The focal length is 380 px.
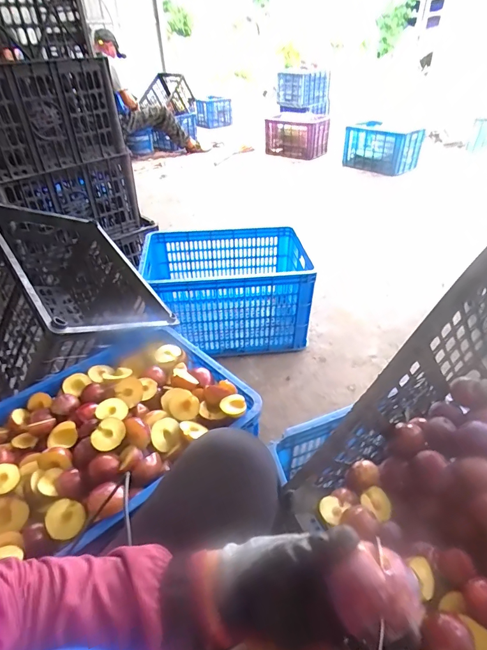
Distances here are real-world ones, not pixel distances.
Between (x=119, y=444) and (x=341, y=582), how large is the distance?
43.8cm

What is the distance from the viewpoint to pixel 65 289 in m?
1.305

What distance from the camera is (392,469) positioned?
0.642 meters

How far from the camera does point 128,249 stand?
4.746ft

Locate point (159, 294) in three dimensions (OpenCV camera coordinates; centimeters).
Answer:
(-24.8, -9.1, 112.2)

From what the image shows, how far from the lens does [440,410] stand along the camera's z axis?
680mm

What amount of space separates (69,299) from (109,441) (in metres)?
0.739

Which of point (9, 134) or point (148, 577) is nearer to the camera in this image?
point (148, 577)

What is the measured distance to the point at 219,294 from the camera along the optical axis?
46.89 inches

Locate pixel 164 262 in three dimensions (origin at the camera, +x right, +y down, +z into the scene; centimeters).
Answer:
(-29.2, -23.1, 141.5)

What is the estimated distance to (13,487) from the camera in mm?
590

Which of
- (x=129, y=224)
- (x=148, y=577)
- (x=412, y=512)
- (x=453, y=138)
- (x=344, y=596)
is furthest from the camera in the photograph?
(x=453, y=138)

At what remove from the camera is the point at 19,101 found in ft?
2.860

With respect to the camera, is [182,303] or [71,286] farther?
[71,286]

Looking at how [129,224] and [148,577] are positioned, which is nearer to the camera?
[148,577]

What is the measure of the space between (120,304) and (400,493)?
0.908 m

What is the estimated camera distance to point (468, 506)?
1.840 feet

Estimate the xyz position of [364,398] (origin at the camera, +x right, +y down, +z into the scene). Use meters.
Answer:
(0.170, 0.103, 0.534)

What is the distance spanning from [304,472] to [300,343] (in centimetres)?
83.0

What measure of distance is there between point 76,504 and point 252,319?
2.591 feet

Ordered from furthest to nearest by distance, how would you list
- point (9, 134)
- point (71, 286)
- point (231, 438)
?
1. point (71, 286)
2. point (9, 134)
3. point (231, 438)

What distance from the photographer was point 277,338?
1.321 m

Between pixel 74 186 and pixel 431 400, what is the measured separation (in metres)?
1.229
